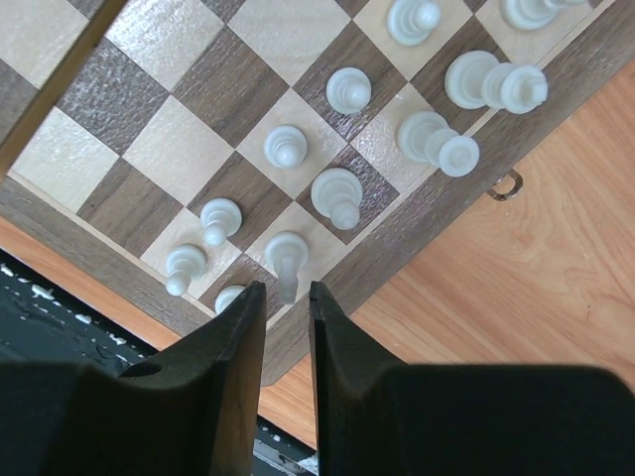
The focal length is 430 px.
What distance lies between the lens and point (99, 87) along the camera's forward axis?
14.6 cm

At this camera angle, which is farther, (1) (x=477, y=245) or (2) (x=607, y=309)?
(2) (x=607, y=309)

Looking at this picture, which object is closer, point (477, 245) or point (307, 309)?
point (307, 309)

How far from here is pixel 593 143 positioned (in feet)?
0.642

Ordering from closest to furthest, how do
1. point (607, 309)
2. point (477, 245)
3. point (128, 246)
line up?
point (128, 246)
point (477, 245)
point (607, 309)

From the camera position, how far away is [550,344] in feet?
0.784

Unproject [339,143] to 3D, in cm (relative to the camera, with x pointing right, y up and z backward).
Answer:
(0.8, 3.6, -16.1)

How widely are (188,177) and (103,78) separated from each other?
0.044m

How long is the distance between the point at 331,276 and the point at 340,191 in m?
0.042

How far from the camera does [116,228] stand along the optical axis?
0.167 metres

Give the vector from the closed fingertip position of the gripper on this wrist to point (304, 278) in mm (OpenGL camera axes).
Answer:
(5, 1, -34)

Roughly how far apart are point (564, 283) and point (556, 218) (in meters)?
0.038

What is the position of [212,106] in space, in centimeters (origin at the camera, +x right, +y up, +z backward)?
(-3.8, 4.7, -15.2)

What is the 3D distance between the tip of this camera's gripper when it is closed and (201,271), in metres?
0.045

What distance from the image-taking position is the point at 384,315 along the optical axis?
0.734 ft

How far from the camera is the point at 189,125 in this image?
15.4cm

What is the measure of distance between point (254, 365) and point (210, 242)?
0.169 feet

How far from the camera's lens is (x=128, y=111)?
0.150 m

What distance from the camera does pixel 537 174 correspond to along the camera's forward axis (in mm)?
199

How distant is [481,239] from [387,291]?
52mm

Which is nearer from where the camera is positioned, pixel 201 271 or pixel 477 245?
pixel 201 271

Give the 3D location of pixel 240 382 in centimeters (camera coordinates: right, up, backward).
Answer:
(-1.6, -3.1, -9.0)

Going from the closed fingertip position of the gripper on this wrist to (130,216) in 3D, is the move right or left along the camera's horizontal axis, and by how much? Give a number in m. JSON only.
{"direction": "left", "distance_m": 0.063}

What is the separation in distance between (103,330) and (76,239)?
6.9 cm

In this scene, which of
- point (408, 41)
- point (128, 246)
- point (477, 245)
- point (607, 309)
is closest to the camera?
point (408, 41)

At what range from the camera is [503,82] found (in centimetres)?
12.2

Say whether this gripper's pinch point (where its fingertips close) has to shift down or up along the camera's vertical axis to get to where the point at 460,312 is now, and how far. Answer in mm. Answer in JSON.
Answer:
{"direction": "down", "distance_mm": 21}
